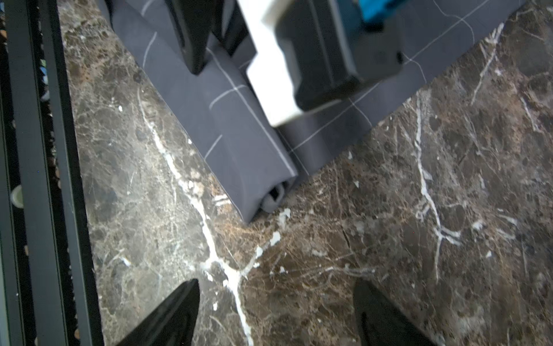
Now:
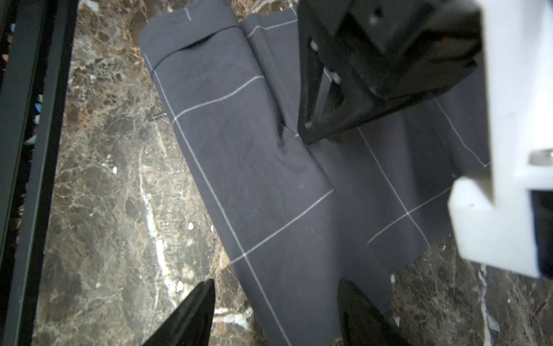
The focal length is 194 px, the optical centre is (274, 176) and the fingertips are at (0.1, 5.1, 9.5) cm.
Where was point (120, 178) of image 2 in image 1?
[126, 114]
